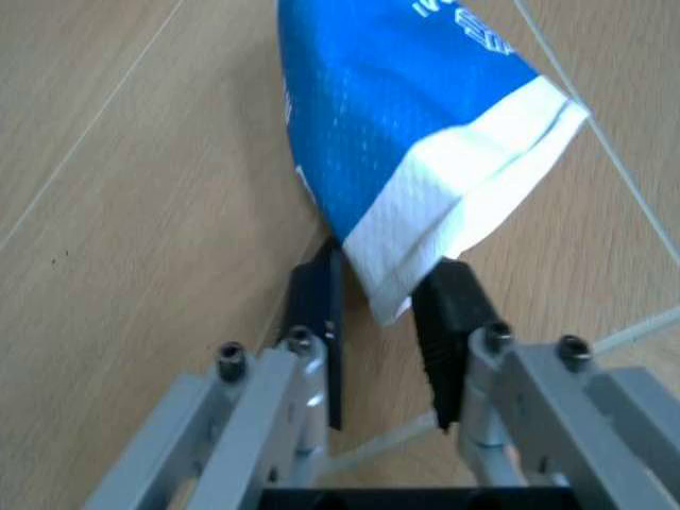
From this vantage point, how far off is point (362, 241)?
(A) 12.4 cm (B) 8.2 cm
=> A
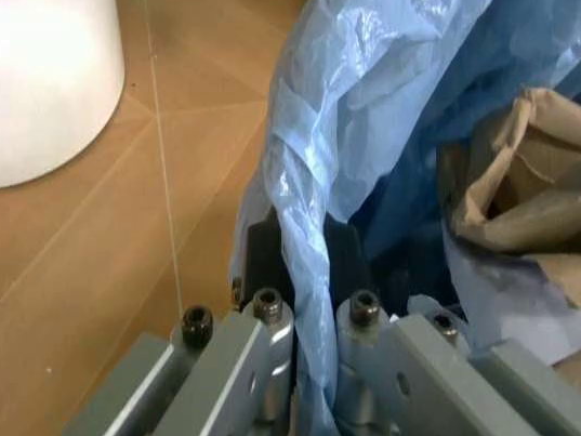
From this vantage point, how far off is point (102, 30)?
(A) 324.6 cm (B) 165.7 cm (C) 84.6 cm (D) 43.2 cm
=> D
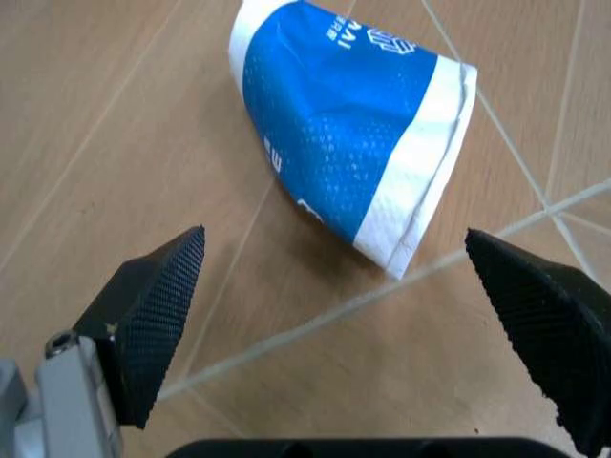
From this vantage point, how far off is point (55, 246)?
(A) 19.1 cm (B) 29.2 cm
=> A
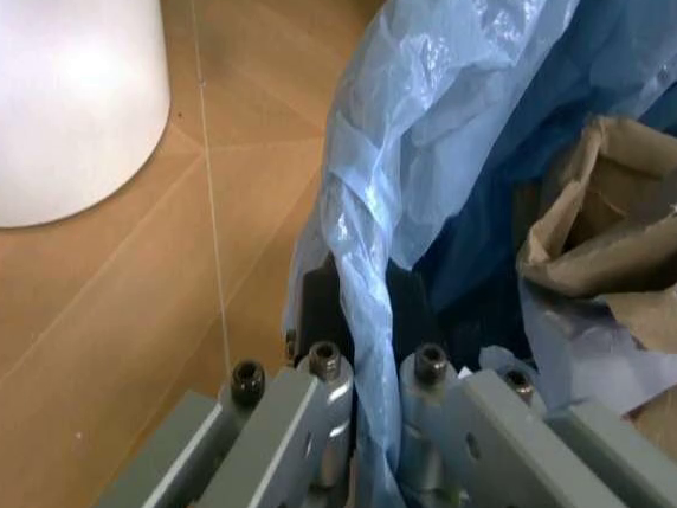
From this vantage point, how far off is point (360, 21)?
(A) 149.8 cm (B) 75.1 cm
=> B
